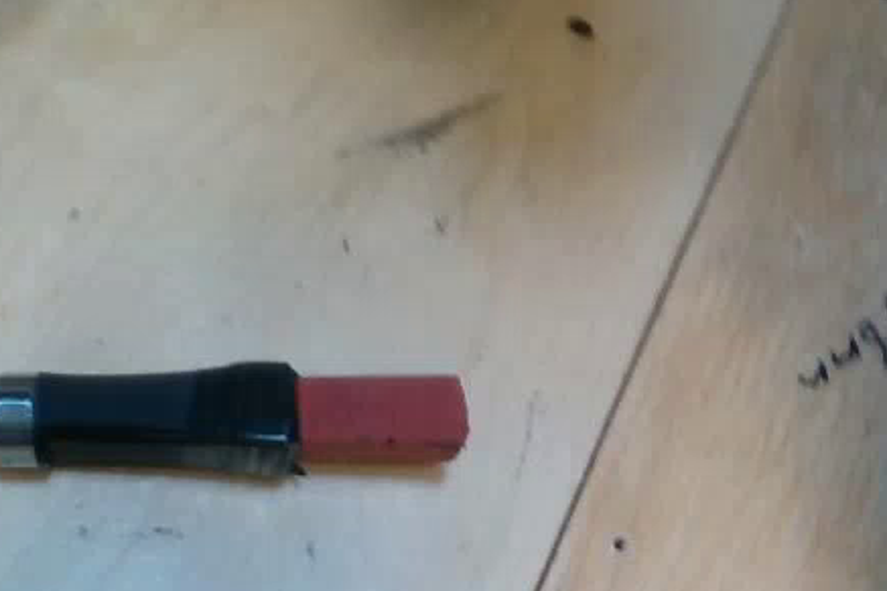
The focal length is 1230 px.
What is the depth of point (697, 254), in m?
0.39
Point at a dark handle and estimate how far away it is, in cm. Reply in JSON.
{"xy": [228, 419], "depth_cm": 32.7}
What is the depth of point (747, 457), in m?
0.36
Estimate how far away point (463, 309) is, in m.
0.38
